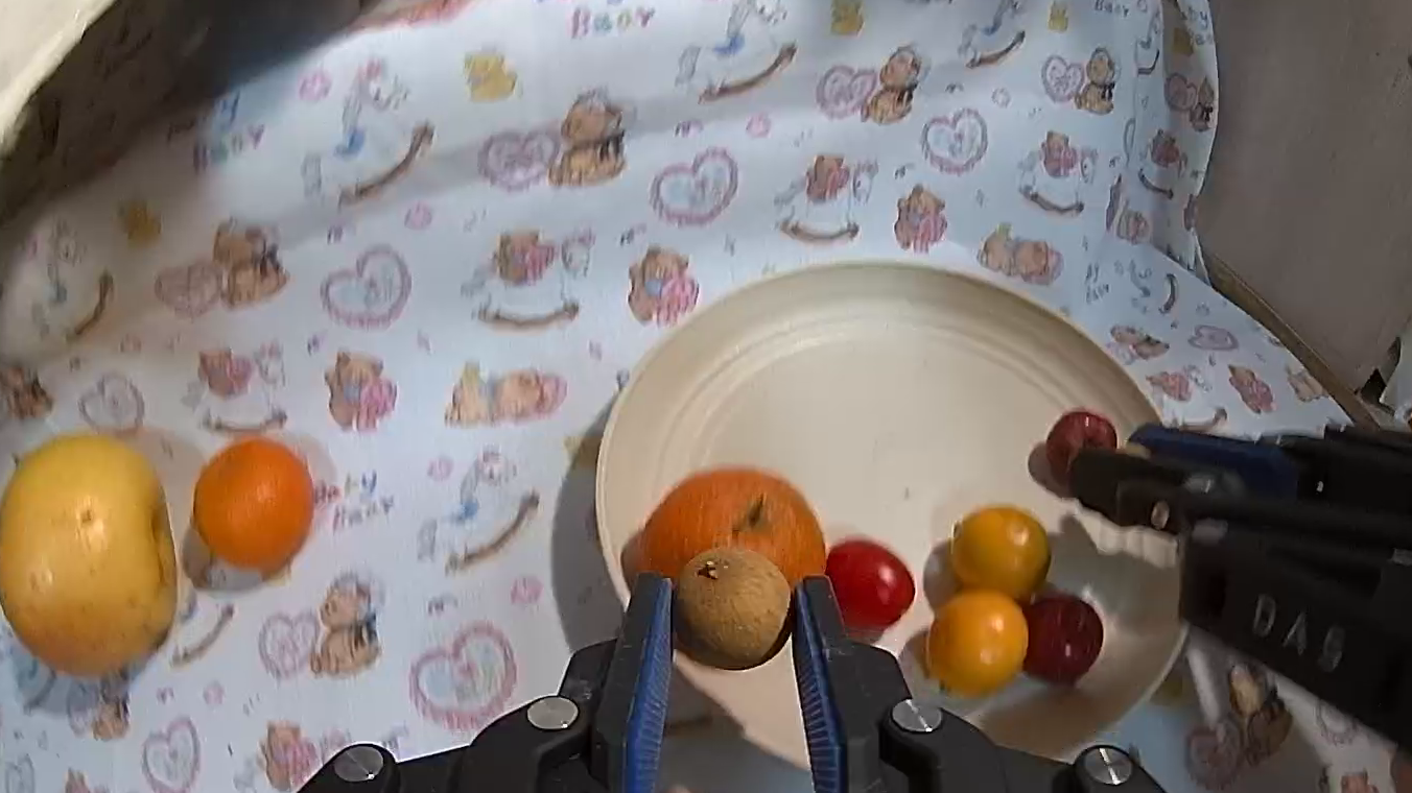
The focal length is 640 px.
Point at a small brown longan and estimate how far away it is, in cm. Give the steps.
Pixel: (733, 607)
Opposite edges: (732, 546), (732, 669)
Span in the image = 669 − 546 = 123 px
True span ≈ 2.3 cm
Distance = focal length × true span / span in the image = 640 × 2.3 / 123 = 12.0 cm
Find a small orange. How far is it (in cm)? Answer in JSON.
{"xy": [253, 503], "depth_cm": 17.3}
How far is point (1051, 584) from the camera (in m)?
0.180
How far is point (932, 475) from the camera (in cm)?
20.7
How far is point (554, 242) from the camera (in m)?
0.229
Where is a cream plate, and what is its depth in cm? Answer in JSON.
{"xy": [874, 356], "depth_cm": 24.0}
